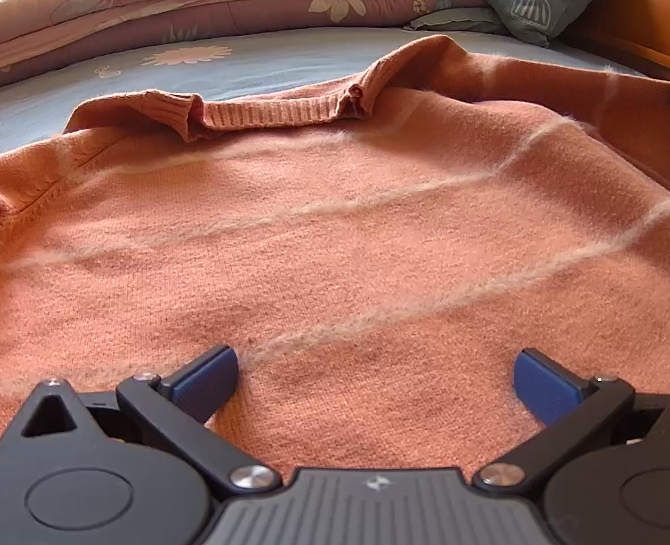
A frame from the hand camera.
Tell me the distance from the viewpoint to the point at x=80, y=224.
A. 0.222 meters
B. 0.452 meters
A
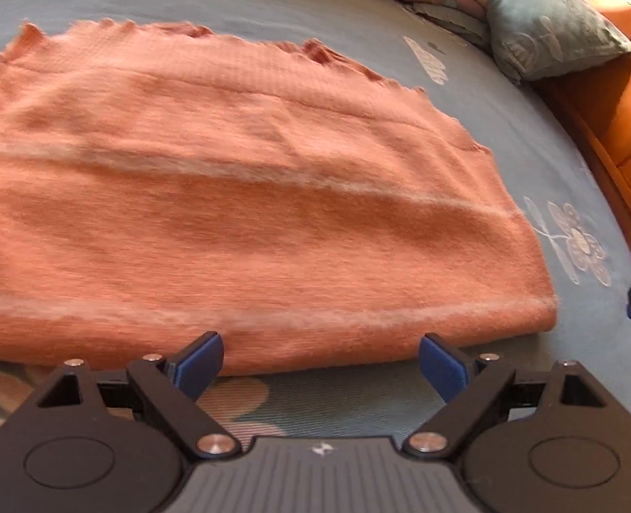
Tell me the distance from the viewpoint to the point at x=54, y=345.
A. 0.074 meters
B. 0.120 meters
B
